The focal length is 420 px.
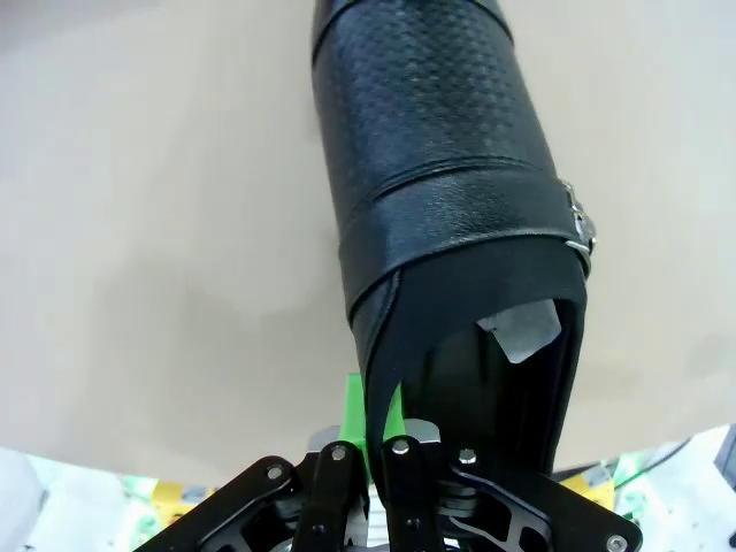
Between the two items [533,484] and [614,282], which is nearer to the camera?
[533,484]

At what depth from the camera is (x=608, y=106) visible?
0.639 ft

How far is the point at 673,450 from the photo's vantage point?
1.425 ft

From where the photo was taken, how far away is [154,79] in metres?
0.179

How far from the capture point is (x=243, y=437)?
25.4 centimetres

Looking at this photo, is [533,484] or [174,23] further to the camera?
[174,23]

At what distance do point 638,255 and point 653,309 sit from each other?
0.045 metres

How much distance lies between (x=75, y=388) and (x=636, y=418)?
0.423 meters

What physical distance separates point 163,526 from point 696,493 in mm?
664

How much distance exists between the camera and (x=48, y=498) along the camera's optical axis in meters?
0.345

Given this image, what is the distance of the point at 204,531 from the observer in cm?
7.7

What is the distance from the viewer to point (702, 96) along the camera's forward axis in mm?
191

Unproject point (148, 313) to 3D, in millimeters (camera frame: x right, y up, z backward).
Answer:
(-131, -18, -223)

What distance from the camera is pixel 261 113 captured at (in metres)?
0.190

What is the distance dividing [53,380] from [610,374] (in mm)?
398

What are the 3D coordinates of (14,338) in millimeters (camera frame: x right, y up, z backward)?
(-260, -41, -223)

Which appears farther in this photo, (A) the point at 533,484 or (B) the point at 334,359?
(B) the point at 334,359
